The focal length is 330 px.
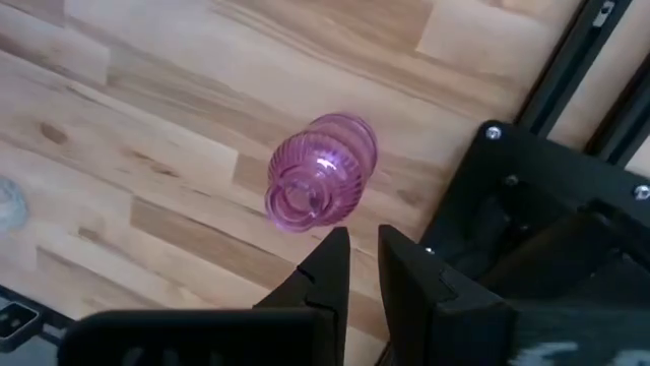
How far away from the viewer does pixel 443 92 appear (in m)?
0.250

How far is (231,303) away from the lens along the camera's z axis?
365mm

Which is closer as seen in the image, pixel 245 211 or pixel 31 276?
pixel 245 211

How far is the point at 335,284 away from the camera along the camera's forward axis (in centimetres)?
6.7

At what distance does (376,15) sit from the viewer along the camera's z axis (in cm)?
24.3

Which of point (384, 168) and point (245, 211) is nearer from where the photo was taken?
point (384, 168)

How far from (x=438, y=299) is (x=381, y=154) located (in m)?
0.221

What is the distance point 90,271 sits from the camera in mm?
397

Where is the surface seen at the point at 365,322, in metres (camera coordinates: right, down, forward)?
(0.035, 0.142, 0.334)

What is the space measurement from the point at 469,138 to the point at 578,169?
74 millimetres

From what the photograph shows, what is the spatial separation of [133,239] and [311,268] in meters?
0.366

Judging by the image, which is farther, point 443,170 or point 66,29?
point 66,29

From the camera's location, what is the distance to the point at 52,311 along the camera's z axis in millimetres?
432

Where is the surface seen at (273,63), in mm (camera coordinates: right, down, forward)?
(-47, -99, 271)

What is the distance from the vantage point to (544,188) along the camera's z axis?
0.751 feet

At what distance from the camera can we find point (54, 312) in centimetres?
43.2

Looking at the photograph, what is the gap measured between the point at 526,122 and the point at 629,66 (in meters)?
0.072

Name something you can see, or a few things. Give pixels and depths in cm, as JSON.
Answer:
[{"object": "ribbed purple vase", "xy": [320, 170], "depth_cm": 18.0}]
